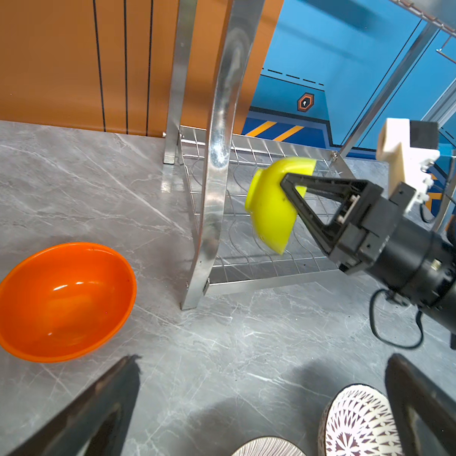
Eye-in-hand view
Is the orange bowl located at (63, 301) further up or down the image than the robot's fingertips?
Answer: Up.
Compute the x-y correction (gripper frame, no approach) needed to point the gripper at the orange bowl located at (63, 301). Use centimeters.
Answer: 21 cm left, then 10 cm down.
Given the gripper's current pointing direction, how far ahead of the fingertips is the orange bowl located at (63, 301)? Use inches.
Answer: 5 in.
